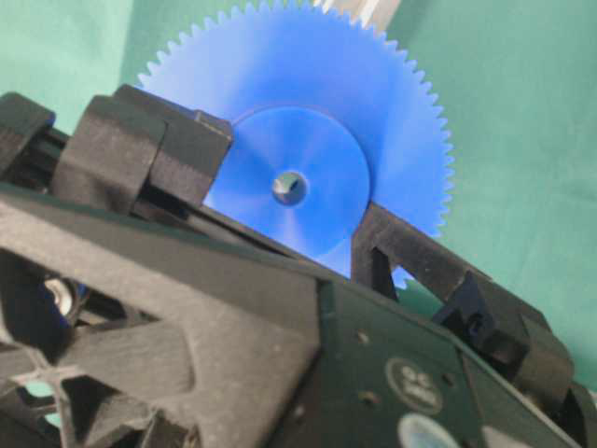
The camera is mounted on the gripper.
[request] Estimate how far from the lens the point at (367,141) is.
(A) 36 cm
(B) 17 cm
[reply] (B)
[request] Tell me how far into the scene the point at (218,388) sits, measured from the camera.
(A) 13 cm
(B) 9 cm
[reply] (B)
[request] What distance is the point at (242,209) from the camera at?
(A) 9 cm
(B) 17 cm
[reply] (B)
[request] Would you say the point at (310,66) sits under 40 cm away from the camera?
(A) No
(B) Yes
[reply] (B)
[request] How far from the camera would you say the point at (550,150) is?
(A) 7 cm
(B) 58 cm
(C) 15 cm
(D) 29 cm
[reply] (D)
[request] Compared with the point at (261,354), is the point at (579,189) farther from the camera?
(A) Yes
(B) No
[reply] (A)
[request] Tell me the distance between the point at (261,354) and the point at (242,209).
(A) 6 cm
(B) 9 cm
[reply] (B)
